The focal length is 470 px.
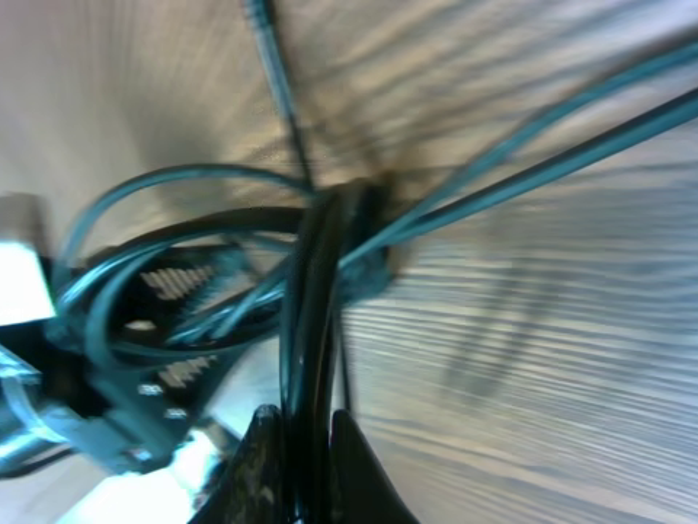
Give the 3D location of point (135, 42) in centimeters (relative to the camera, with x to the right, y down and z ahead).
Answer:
(-10.0, -10.2, 21.3)

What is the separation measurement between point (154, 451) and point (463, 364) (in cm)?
14.9

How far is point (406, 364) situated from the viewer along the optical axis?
212 mm

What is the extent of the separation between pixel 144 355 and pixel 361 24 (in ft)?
0.501

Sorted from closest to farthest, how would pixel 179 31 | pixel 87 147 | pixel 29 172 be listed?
pixel 179 31
pixel 87 147
pixel 29 172

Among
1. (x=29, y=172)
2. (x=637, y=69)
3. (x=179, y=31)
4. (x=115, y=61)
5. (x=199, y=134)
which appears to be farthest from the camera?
(x=29, y=172)

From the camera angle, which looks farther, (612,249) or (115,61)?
(115,61)

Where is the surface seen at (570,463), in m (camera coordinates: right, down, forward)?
(0.077, 0.071, 0.169)

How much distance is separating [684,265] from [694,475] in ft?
0.228

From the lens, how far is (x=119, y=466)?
0.216 metres

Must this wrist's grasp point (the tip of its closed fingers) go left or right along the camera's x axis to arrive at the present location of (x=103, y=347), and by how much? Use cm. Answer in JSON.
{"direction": "left", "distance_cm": 9.4}

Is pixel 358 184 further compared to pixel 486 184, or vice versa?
pixel 358 184

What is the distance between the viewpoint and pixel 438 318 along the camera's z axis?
0.567ft

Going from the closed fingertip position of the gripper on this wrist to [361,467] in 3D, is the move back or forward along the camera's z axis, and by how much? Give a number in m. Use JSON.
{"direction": "back", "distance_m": 0.025}

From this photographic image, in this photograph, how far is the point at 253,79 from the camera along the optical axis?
0.541 feet

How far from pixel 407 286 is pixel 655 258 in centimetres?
8.4

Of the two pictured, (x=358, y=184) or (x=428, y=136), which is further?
(x=358, y=184)

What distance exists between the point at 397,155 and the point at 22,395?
181 mm

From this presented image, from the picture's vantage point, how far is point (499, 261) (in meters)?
0.135

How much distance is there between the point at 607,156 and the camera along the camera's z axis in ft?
0.316

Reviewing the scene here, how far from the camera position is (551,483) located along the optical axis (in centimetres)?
18.6

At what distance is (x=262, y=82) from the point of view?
163mm

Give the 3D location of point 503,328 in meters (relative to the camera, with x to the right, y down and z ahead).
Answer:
(0.048, 0.021, 0.151)

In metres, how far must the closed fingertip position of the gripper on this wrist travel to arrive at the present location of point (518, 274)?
0.072

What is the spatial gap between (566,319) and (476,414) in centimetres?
8.0

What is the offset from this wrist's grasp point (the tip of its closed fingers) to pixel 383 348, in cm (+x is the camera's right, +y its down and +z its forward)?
(2.1, 0.6, 12.5)

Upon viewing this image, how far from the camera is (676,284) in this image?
103 millimetres
